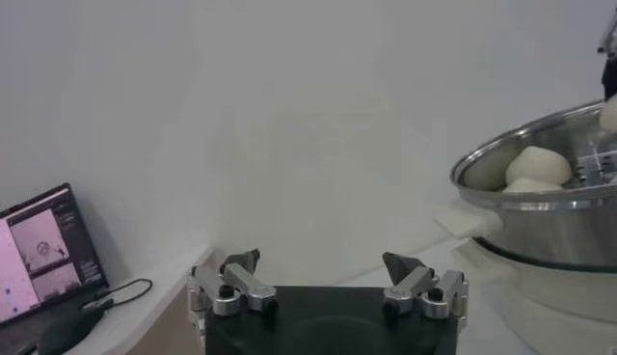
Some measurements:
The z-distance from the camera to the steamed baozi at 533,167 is 42.1 cm.
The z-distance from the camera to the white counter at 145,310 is 48.8 cm.
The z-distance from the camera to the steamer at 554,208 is 26.3 cm.
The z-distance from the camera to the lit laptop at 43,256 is 74.9 cm.
